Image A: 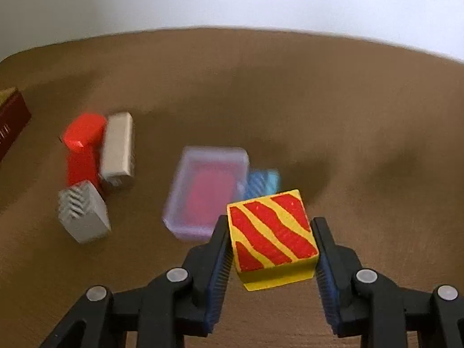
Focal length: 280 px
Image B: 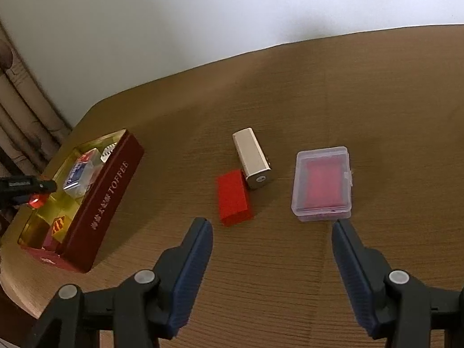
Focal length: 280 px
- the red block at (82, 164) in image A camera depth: 0.20 m.
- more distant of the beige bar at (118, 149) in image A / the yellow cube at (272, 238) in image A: The beige bar.
